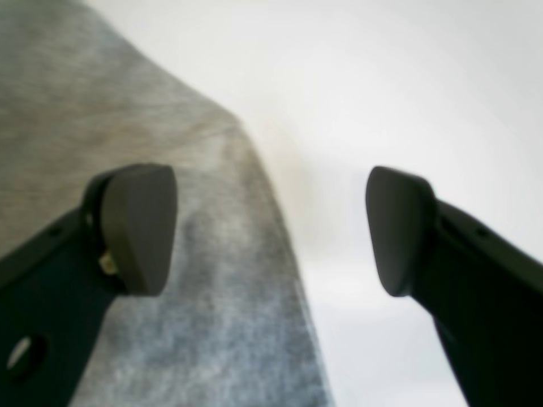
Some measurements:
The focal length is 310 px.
### Is it the case that point 14,150 is closer to the camera than point 435,285? (yes/no)
No

### Depth estimate for point 421,361, please.
14.3cm.

### Would you say point 64,42 or point 230,365 is farther from the camera?
I think point 64,42.

### Depth to point 354,180, please.
The camera is 16.0cm from point 354,180.

